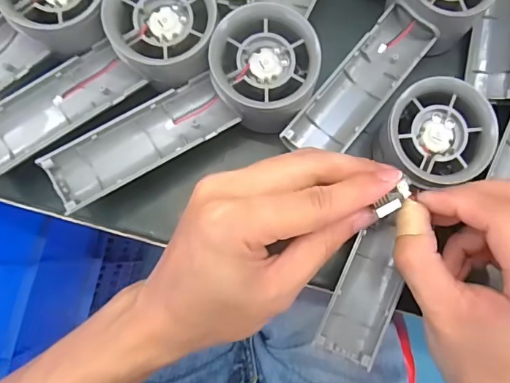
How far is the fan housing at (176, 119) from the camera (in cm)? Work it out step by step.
Endpoints: (65, 213), (311, 26)
True size ~ 16.5 cm
Size in the image = sqrt((311 - 65)**2 + (213 - 26)**2) = 309 px
Focal length ~ 460 px
Distance from the camera = focal length * true size / size in the image = 460 * 16.5 / 309 = 24.6 cm
